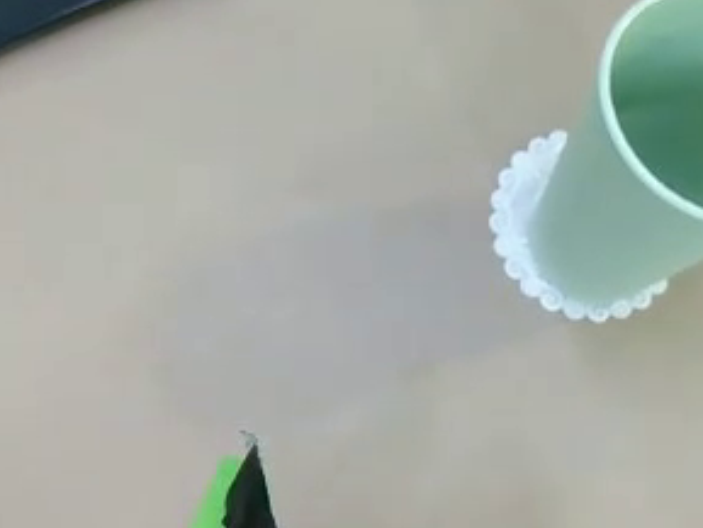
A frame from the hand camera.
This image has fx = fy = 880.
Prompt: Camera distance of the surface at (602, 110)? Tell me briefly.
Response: The surface at (602, 110) has a depth from the camera of 25.7 cm.

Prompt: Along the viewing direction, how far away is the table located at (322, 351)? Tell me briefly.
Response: Relative to the camera, the table located at (322, 351) sits at a depth of 40.0 cm.

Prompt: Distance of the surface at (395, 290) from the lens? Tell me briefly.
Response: Relative to the camera, the surface at (395, 290) sits at a depth of 40.7 cm.

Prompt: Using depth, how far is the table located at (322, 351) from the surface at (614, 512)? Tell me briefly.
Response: The Euclidean distance from the table located at (322, 351) to the surface at (614, 512) measures 15.3 cm.

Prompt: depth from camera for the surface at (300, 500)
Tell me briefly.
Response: Looking through the camera, the surface at (300, 500) is about 38.3 cm away.

